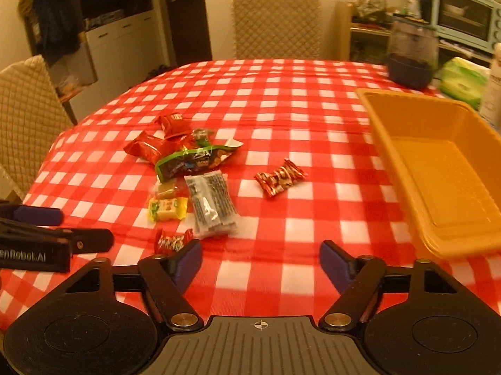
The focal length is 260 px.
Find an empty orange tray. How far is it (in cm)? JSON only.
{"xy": [446, 171], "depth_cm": 29.8}
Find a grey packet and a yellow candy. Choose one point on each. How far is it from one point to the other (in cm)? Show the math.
Grey packet: pixel (210, 205), depth ≈ 25.2 cm
Yellow candy: pixel (167, 208), depth ≈ 26.6 cm
Offset in the image plane ≈ 5.2 cm
Depth offset = 26.6 - 25.2 = 1.4 cm
Distance = √(offset in the image plane² + depth offset²) = √(5.2² + 1.4²) = 5.4 cm
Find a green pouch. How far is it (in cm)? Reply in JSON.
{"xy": [195, 159], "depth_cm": 30.8}
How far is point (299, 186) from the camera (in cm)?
29.5
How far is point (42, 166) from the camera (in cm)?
41.6
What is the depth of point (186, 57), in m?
3.017
